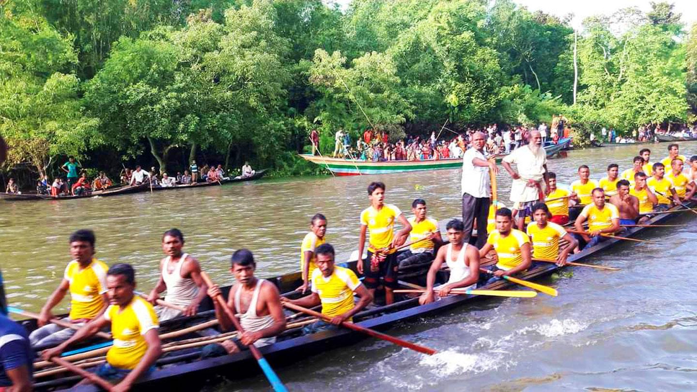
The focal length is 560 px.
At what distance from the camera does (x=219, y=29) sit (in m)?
22.8

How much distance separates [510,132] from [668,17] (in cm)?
2730

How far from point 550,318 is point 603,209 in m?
3.02

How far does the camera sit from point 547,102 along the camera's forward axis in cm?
3731

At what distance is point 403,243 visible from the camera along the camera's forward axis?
6.48 meters

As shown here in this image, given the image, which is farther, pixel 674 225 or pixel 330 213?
pixel 330 213

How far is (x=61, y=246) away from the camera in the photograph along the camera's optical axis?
33.6 feet

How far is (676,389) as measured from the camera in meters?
4.19

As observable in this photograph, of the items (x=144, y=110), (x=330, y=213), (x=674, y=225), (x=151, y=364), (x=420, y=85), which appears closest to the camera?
(x=151, y=364)

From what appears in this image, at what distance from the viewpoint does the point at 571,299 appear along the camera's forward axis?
6.34 metres

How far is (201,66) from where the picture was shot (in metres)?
22.4

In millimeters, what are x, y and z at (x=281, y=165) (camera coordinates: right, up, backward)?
(-2987, 1359, -25047)

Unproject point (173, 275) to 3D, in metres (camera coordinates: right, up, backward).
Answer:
(-1.60, -0.72, -5.13)

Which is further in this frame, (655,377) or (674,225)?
(674,225)

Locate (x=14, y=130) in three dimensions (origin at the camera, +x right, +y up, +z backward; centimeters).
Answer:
(-1076, 210, -1809)

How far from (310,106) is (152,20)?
312 inches

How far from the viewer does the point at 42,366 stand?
4.16 m

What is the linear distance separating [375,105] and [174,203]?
12788 mm

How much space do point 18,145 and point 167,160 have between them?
5.80m

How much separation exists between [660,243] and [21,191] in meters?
20.5

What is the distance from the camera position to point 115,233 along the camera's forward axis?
11.6 metres

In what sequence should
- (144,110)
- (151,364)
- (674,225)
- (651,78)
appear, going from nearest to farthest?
(151,364) < (674,225) < (144,110) < (651,78)

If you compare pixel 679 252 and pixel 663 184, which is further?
pixel 663 184
